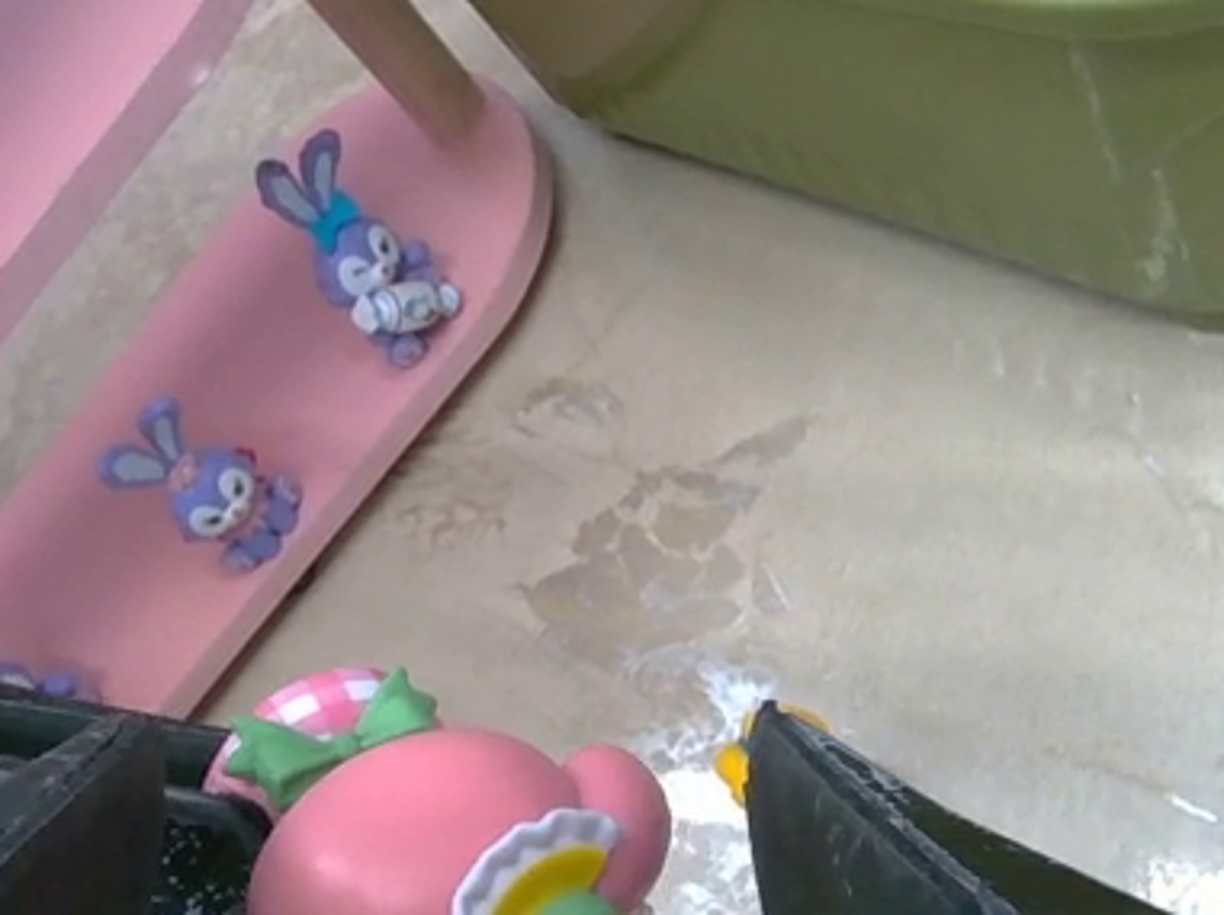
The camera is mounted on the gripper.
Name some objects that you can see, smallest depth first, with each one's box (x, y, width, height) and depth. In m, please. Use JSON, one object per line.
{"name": "purple rabbit figurine", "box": [100, 398, 202, 173], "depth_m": 0.467}
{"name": "purple rabbit figurine", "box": [257, 132, 206, 234], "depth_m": 0.470}

